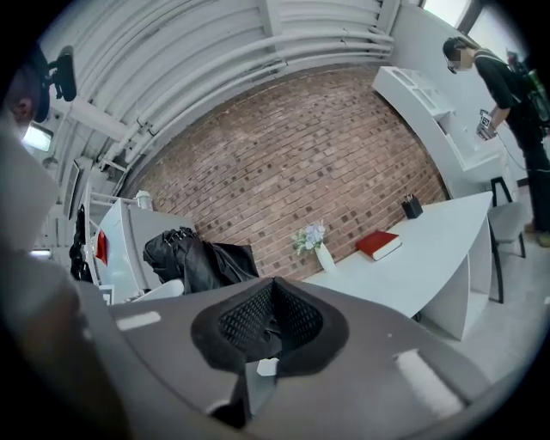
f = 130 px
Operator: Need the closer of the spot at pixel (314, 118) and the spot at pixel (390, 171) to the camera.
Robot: The spot at pixel (390, 171).
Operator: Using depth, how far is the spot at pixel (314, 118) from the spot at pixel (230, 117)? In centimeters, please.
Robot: Around 78.9cm.
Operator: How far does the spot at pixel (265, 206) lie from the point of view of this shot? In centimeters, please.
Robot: Around 92.1cm.
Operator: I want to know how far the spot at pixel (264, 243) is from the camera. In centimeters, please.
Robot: Around 89.7cm.
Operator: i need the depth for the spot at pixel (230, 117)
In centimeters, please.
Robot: Around 105.5cm.
